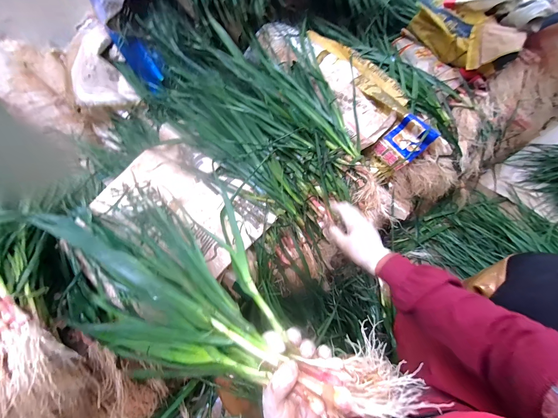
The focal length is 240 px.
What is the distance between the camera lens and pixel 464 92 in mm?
753

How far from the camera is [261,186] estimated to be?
635 millimetres

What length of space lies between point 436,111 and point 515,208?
0.478m

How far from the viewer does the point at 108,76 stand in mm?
704

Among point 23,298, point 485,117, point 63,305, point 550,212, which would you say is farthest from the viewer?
point 550,212

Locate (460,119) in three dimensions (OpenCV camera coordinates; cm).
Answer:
(54.8, -27.0, 73.6)

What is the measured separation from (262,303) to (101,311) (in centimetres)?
32.5

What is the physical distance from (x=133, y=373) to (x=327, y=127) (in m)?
0.686

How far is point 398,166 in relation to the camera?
2.174 ft

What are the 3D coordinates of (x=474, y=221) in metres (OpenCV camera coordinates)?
(0.651, 0.042, 0.812)

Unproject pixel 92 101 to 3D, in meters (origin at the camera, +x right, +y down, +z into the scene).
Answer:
(-0.537, -0.309, 0.702)

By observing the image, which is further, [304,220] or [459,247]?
[459,247]

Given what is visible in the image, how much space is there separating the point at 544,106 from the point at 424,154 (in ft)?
1.754

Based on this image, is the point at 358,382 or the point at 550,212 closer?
the point at 358,382

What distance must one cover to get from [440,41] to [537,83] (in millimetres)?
316

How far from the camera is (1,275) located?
367 millimetres

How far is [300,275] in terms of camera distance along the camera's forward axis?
0.593 metres

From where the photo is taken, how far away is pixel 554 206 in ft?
2.776

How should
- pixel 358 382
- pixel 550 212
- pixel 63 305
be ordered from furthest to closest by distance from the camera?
pixel 550 212
pixel 63 305
pixel 358 382

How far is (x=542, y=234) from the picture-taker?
0.803 metres

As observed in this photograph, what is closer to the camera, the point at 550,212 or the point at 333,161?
the point at 333,161

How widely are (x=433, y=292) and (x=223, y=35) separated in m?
0.702

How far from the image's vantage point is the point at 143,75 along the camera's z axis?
0.739m
